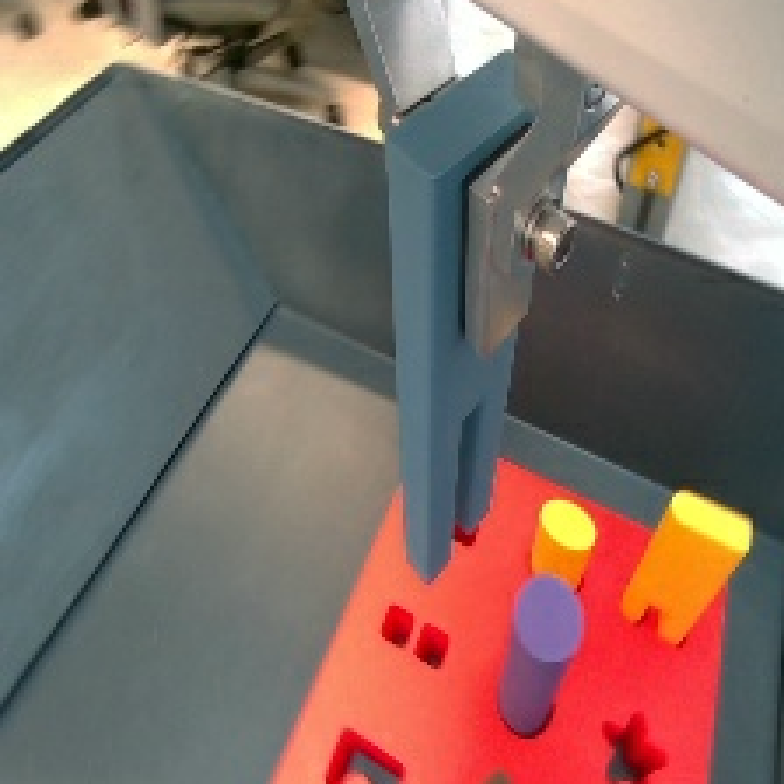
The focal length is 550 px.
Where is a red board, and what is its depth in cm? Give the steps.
Location: (407, 677)
Edges: (330, 652), (719, 652)
Size in the image = 719 - 330 = 389 px
True size ≈ 24.9 cm
Distance from the camera = focal length · true size / size in the image = 550 · 24.9 / 389 = 35.2 cm
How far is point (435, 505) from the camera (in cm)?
19.1
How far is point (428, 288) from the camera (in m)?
0.13
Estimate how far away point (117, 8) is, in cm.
171.7
